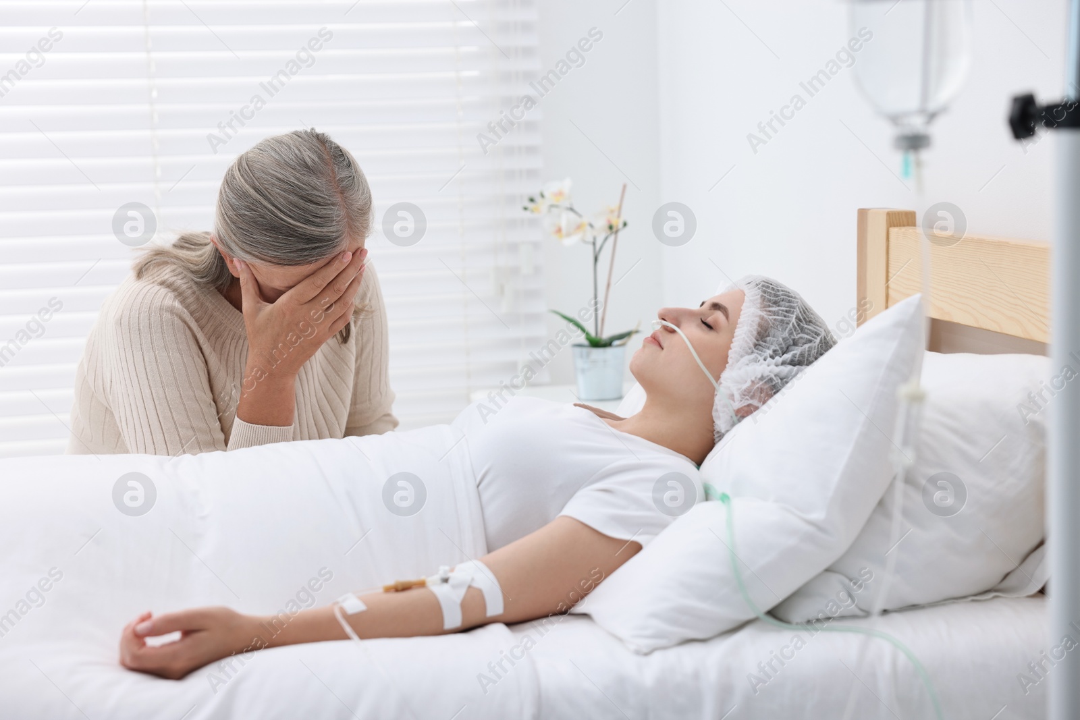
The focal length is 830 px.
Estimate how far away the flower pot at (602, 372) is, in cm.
214.5
